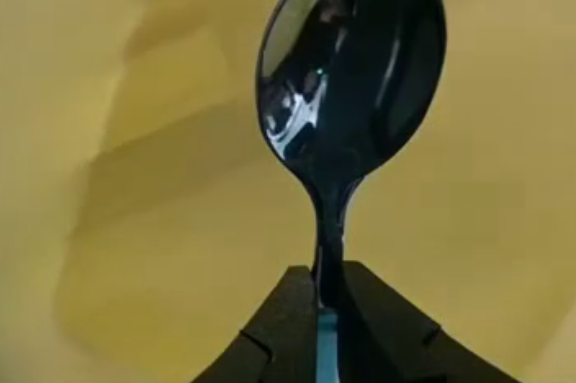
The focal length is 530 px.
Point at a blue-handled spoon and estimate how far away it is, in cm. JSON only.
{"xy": [349, 49], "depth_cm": 9.5}
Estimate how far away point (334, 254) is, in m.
0.100
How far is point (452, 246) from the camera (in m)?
0.171
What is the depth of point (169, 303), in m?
0.193
